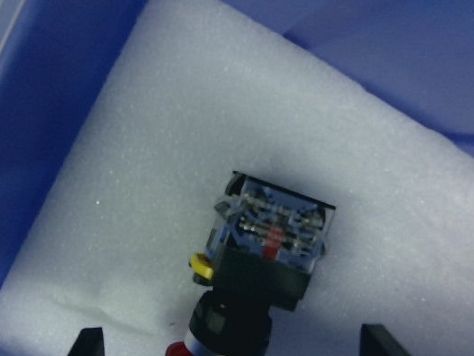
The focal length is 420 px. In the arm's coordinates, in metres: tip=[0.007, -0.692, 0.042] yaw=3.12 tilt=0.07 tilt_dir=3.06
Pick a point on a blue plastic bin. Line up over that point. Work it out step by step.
Blue plastic bin: pixel (35, 37)
Going straight down, the gripper lands at: (229, 336)
Gap right in the picture ≈ -0.059 m
Gap up in the picture ≈ 0.106 m
Picture right, in the arm's axes = (cos(yaw), sin(yaw)) = (cos(3.12), sin(3.12)) = (-1.000, 0.022)
Picture up, in the arm's axes = (-sin(yaw), cos(yaw)) = (-0.022, -1.000)
Move = gap right * picture right + gap up * picture up = -0.059 * (-1.000, 0.022) + 0.106 * (-0.022, -1.000) = (0.057, -0.107) m
Goal = tip + move = (0.007, -0.692) + (0.057, -0.107) = (0.064, -0.799) m
Distance to move = sqrt(0.057^2 + (-0.107)^2) = 0.121 m
Lined up already (within 0.02 m)? 0.121 >= 0.02, so no
